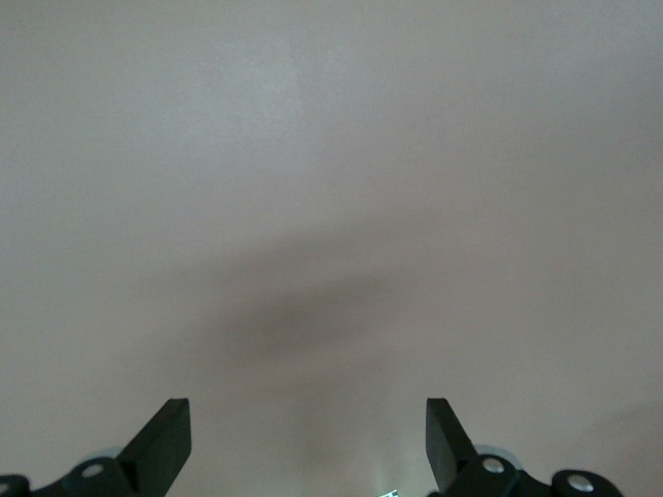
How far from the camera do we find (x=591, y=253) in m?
0.588

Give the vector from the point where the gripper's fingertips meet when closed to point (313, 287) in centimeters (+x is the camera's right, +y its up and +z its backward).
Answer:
(-1.9, 1.6, -38.0)

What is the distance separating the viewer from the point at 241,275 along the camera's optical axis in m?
0.529

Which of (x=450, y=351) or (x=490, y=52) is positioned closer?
(x=490, y=52)

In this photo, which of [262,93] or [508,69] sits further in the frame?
[508,69]

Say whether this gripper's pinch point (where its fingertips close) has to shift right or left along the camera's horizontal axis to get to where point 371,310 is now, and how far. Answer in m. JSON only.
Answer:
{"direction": "right", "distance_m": 0.062}

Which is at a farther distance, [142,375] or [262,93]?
[142,375]

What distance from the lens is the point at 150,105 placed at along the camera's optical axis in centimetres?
46.9

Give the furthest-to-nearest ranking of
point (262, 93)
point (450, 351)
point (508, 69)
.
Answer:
point (450, 351)
point (508, 69)
point (262, 93)

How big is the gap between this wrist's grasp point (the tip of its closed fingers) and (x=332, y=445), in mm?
497

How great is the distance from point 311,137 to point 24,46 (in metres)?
0.329

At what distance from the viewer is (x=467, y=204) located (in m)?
0.546

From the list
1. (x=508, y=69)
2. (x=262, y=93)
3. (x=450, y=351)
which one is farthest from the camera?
(x=450, y=351)

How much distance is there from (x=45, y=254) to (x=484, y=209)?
56.9cm

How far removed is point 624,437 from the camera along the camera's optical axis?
2.214 feet

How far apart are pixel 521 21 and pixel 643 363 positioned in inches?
22.10

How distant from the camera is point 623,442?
677 mm

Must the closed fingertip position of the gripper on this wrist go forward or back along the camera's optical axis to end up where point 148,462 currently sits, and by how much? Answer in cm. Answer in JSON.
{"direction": "back", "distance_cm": 4.5}

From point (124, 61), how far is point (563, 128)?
0.558 meters

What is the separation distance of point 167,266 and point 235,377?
7.09 inches

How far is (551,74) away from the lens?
20.50 inches

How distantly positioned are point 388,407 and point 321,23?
53.0 centimetres

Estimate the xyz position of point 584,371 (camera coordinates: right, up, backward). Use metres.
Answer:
(0.398, -0.188, -0.633)

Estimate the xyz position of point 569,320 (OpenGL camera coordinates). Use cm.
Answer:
(35.8, -10.3, -60.9)

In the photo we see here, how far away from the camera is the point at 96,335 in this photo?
0.521 m

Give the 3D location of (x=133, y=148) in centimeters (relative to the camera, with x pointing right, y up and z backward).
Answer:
(-24.1, 12.5, -47.7)

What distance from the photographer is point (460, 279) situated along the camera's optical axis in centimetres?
57.0
